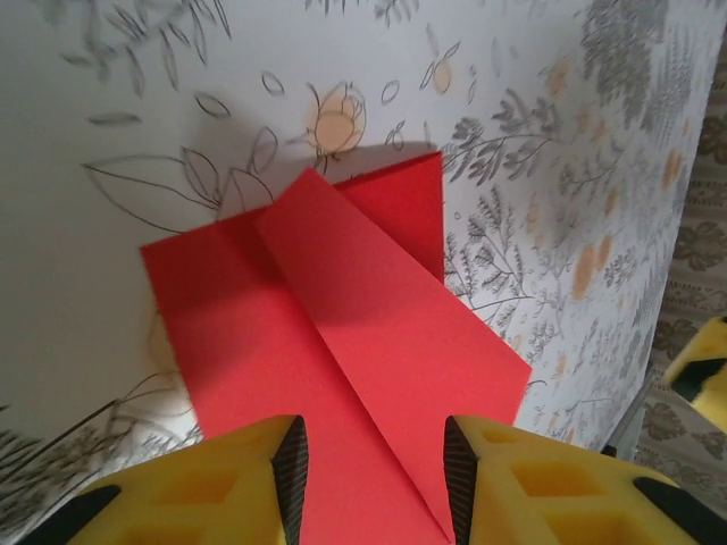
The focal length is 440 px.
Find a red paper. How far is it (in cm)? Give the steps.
Location: (417, 357)
Edges: (346, 376), (461, 303)
Apparent span = sqrt((461 - 346)^2 + (376 - 303)^2) = 136 px
True span ≈ 3.8 cm
Distance = focal length * true span / apparent span = 440 * 3.8 / 136 = 12.3 cm
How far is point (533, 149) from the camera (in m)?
0.199
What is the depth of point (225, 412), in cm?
10.6
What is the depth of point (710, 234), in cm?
57.4
